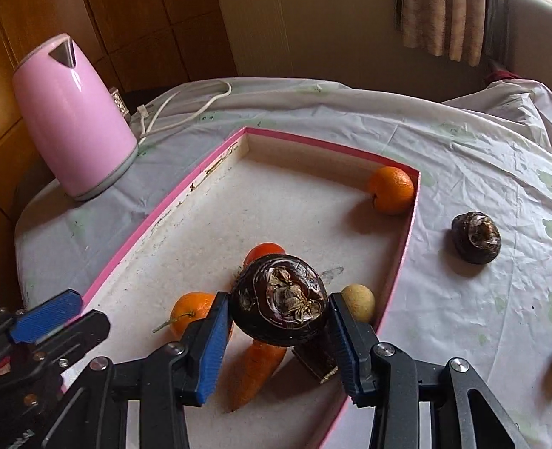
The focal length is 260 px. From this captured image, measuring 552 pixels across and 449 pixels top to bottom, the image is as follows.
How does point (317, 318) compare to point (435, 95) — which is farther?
point (435, 95)

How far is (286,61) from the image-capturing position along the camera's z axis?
1255 millimetres

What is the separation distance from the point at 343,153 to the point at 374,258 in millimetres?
102

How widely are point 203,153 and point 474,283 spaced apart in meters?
0.32

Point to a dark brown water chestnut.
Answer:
(280, 305)

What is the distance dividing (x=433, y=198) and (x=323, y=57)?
3.959 feet

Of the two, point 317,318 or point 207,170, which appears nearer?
point 317,318

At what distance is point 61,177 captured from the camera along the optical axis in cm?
28.5

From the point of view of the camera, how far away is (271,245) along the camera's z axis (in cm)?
17.7

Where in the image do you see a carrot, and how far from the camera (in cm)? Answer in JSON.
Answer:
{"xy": [257, 371], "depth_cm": 13.2}

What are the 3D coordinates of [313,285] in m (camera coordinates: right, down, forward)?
(0.017, 0.027, 0.113)

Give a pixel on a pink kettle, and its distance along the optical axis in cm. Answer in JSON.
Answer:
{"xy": [71, 115], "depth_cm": 23.8}

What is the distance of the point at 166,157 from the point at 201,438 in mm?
324

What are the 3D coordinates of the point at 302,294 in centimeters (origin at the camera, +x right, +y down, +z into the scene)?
(1.1, 3.0, 11.0)

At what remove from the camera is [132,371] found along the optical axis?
6.6 cm

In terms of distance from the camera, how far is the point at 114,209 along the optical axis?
279mm

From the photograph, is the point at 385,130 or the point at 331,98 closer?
the point at 385,130

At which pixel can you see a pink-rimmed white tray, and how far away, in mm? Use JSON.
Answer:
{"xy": [178, 205], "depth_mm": 226}

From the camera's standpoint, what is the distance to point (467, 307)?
0.15 m

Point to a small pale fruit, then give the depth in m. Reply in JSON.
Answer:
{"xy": [359, 301], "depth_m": 0.143}

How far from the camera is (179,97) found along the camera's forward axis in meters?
0.47

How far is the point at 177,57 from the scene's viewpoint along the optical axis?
3.653 ft
